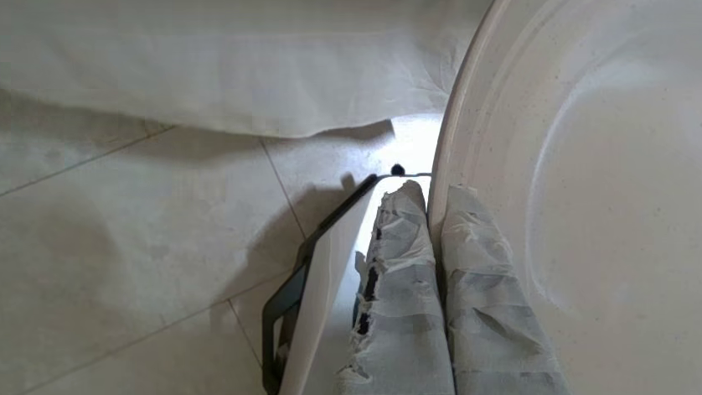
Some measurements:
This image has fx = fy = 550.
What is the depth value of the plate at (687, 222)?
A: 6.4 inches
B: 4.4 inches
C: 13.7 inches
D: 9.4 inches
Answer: A
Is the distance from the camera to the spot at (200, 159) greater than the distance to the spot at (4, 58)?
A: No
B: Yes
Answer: B
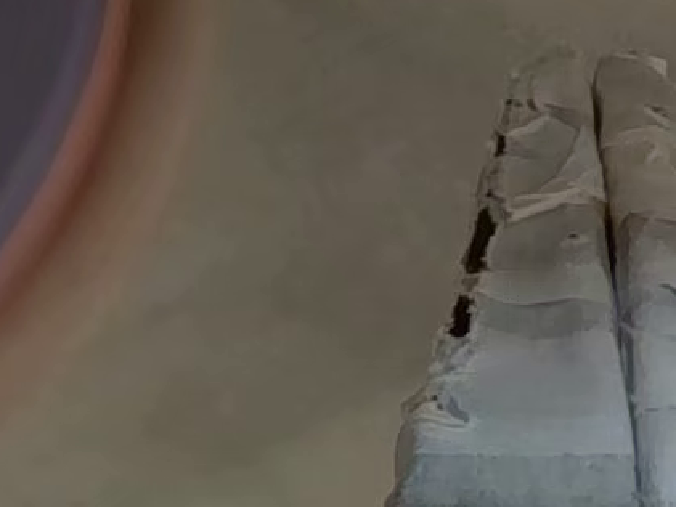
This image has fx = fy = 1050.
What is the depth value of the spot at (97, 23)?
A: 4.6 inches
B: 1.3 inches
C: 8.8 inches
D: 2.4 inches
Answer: C
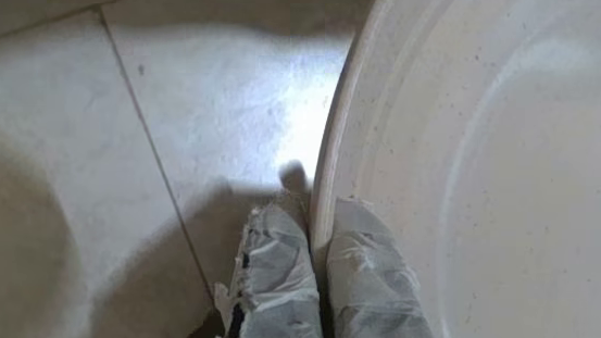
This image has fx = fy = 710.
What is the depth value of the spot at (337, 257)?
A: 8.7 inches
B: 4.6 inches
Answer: B
